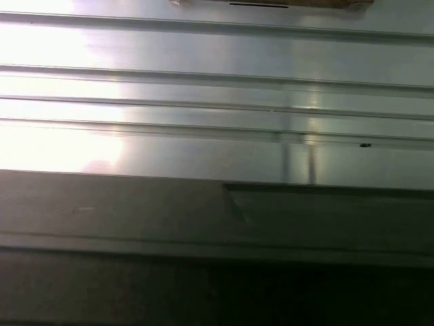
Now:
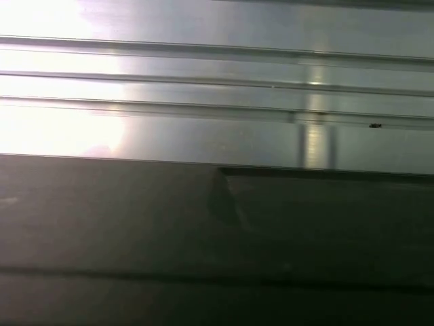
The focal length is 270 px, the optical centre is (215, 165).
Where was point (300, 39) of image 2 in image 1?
[291, 68]
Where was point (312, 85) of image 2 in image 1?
[304, 110]
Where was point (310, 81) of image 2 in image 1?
[302, 107]
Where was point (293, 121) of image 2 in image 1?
[286, 143]
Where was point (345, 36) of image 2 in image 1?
[333, 66]
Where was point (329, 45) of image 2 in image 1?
[318, 74]
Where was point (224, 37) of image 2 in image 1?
[220, 67]
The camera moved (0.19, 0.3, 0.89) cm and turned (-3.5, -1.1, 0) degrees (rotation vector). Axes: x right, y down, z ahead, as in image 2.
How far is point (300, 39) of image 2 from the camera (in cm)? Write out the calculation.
Match in image 1: (291, 68)
Lens distortion: small
Corrected for the turn = (291, 68) rotated by (3.5, 1.1, 0) degrees = (299, 48)
Shift in y = 48 - 39 = 9 px, too small to triangulate
Depth: about 18.1 cm
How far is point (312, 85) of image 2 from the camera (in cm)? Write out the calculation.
Match in image 1: (304, 110)
Lens distortion: small
Corrected for the turn = (304, 110) rotated by (3.5, 1.1, 0) degrees = (311, 92)
Shift in y = 92 - 85 = 7 px, too small to triangulate
Depth: about 19.4 cm
